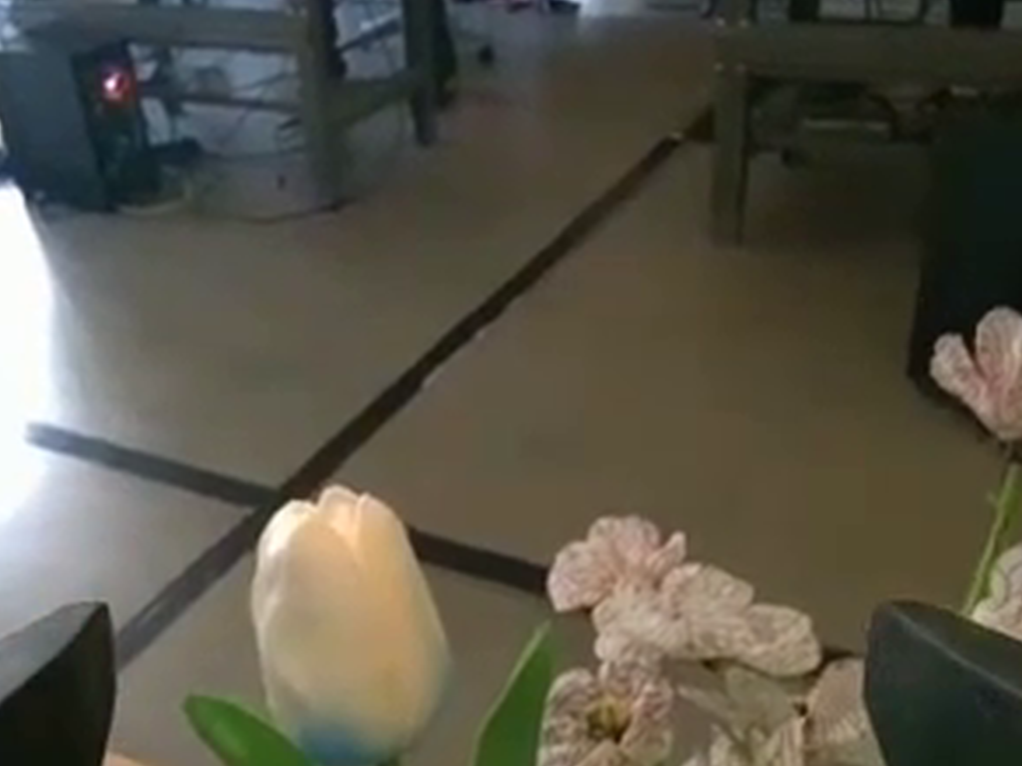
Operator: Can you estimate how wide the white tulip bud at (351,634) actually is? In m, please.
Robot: Around 0.031 meters.
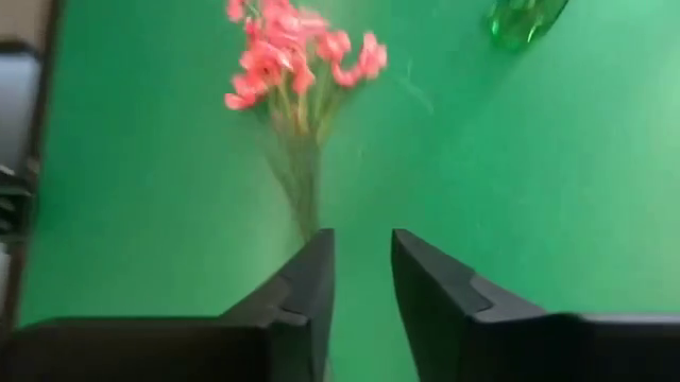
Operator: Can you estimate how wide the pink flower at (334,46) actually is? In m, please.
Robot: Around 0.034 meters.
